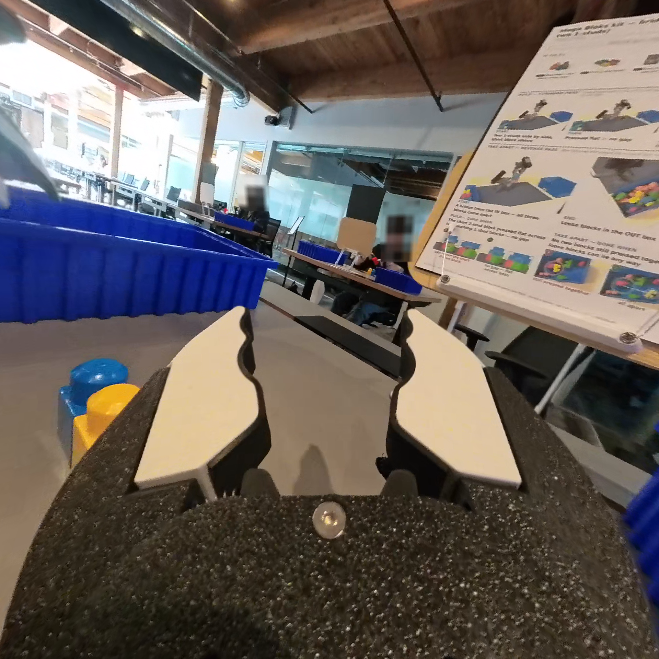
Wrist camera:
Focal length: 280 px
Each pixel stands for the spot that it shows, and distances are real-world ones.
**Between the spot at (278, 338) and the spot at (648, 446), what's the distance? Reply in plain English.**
That's roughly 3.54 m.

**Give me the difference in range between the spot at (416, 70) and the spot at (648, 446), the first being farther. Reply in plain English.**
Roughly 1.27 m farther from the camera.

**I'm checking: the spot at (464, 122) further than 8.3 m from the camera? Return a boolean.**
False

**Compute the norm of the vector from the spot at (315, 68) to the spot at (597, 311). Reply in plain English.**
Approximately 5.99 m.

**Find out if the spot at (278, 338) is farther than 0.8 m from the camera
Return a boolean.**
False

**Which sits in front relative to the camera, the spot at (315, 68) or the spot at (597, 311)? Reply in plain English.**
the spot at (597, 311)

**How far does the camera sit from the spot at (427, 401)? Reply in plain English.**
Looks like 0.08 m.

